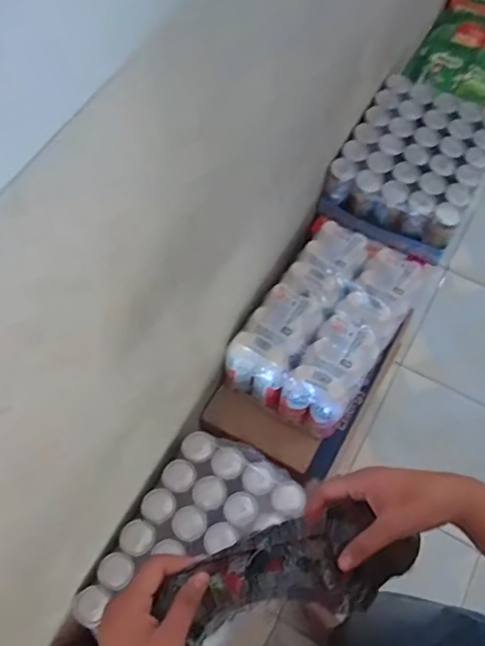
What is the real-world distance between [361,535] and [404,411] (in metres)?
1.198

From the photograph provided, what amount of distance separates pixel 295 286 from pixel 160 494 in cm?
42.1

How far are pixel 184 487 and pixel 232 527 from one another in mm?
101

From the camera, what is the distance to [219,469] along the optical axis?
823 millimetres

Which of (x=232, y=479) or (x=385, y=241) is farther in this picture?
(x=385, y=241)

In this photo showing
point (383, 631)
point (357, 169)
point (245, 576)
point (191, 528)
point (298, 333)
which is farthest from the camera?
point (357, 169)

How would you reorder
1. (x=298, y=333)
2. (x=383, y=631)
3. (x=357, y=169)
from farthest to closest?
1. (x=357, y=169)
2. (x=298, y=333)
3. (x=383, y=631)

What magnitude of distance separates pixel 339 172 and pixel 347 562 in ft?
2.475

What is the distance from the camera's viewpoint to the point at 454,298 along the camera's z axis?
65.62 inches

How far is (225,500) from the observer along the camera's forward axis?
80.6cm

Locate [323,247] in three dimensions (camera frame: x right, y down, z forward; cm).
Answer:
(14.8, -13.2, 95.0)

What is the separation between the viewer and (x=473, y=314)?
1.644 m

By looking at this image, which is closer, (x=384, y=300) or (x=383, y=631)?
(x=383, y=631)

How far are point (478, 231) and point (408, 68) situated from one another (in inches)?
31.50

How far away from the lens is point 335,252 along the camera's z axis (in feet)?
3.110

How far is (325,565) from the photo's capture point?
16.74 inches

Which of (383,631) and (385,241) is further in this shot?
(385,241)

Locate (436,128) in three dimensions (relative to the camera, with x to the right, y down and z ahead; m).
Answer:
(0.381, -0.372, 1.050)

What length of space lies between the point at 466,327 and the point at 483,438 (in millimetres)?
384

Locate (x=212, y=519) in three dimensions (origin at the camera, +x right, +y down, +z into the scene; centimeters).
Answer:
(-4.7, 31.8, 79.0)

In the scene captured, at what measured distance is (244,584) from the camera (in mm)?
411

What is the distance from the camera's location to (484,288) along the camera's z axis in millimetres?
1628

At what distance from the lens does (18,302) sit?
349 mm
